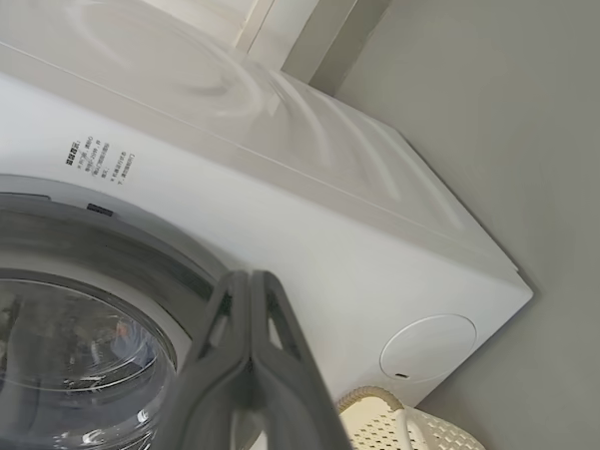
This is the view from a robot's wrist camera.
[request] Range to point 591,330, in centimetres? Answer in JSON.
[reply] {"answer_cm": 48.3}
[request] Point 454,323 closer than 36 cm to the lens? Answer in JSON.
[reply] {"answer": false}
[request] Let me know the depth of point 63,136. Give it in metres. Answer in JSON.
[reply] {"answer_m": 0.318}
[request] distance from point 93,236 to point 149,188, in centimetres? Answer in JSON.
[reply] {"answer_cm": 5.5}
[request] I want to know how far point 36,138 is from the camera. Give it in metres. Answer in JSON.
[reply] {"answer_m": 0.313}
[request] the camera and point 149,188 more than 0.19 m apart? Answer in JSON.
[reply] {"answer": true}
